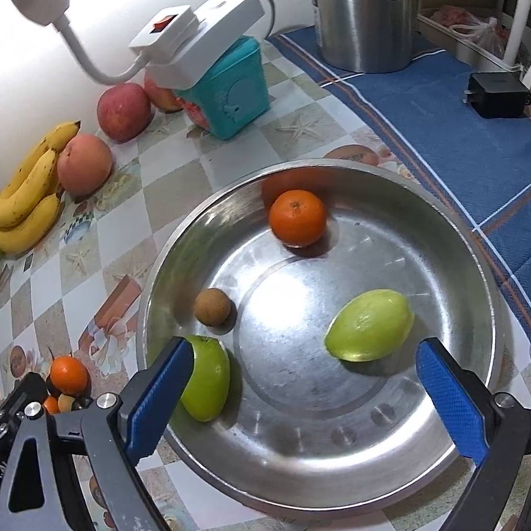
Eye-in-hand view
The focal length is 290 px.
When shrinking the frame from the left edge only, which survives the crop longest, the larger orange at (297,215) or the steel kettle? The steel kettle.
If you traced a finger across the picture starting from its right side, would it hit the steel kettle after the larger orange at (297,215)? No.
